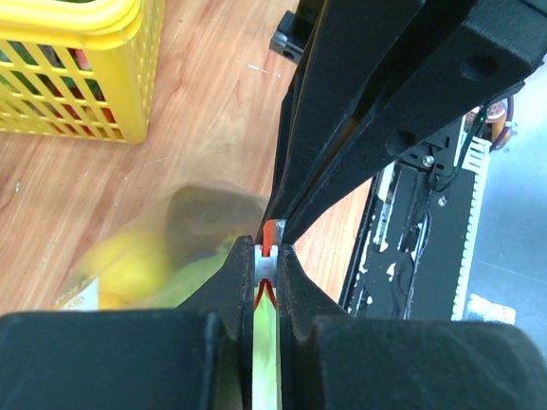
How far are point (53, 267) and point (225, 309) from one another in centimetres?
34.7

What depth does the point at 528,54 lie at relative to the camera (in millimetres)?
80

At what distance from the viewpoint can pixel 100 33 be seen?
0.172 meters

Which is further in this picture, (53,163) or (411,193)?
(411,193)

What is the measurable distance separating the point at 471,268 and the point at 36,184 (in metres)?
0.488

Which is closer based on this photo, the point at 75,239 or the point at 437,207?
the point at 75,239

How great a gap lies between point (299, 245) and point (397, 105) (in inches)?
12.19

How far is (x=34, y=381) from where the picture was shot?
0.030 metres

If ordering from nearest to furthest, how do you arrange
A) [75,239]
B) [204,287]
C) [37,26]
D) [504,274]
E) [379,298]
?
[204,287]
[37,26]
[75,239]
[379,298]
[504,274]

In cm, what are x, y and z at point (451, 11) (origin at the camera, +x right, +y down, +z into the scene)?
(4.1, -4.5, 8.5)

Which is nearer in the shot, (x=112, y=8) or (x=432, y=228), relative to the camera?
(x=112, y=8)

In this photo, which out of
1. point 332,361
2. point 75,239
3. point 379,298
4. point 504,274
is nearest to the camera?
point 332,361

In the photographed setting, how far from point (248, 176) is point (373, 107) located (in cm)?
31.0

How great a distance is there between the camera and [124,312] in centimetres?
3.4

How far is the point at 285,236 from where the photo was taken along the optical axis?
0.149 m

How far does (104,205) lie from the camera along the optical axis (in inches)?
14.91

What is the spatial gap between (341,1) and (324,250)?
34.2 cm

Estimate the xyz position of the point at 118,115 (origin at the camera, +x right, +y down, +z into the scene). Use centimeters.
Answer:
(-13.0, -7.5, 30.7)

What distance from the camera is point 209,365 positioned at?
3.2 centimetres

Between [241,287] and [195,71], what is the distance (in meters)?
0.389

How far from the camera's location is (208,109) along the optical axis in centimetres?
42.2

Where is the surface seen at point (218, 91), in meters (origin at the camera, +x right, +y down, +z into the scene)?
(-0.064, -0.133, 0.430)

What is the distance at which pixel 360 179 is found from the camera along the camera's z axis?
0.419ft
